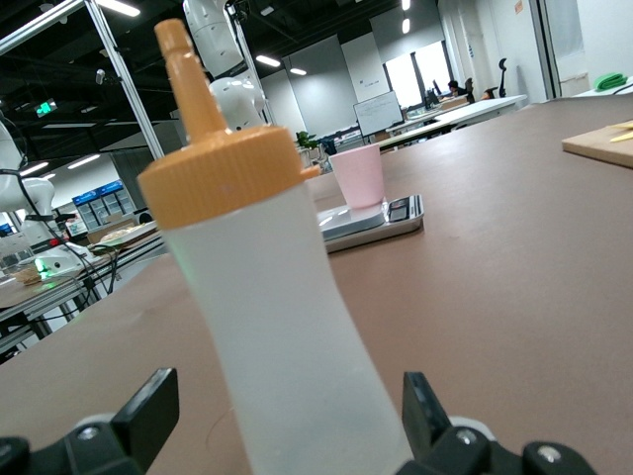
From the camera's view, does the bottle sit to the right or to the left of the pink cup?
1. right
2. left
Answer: 2
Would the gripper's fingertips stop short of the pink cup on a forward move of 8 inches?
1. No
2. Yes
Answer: 2
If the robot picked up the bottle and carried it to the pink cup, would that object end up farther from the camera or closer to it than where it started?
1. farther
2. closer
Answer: 1
